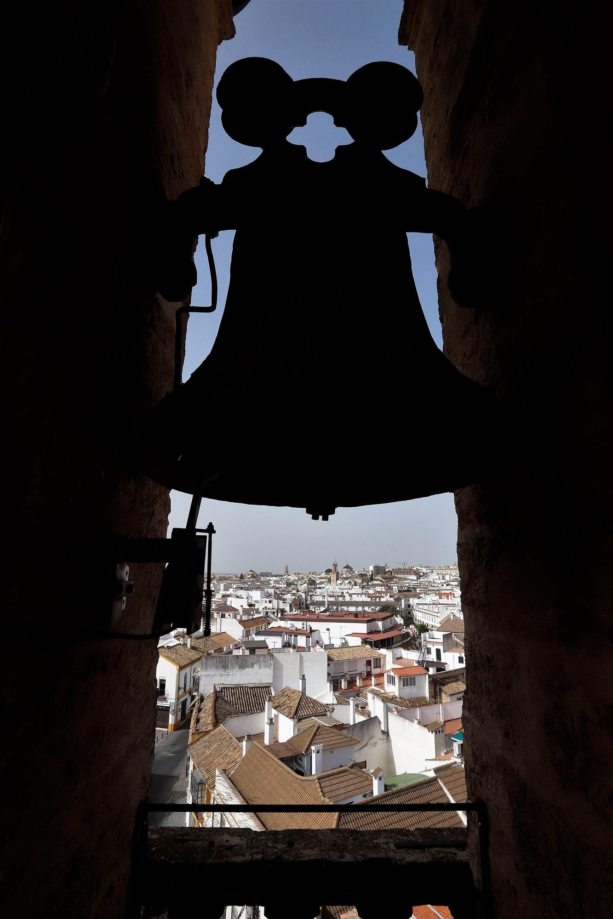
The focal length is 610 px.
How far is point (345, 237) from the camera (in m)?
1.834
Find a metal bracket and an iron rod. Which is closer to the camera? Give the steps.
Metal bracket: pixel (173, 579), depth: about 168.0 cm
Iron rod: pixel (309, 807), depth: about 202.2 cm
Depths: 168.0 < 202.2
Answer: metal bracket
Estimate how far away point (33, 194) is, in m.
1.458
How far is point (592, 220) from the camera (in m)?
1.571
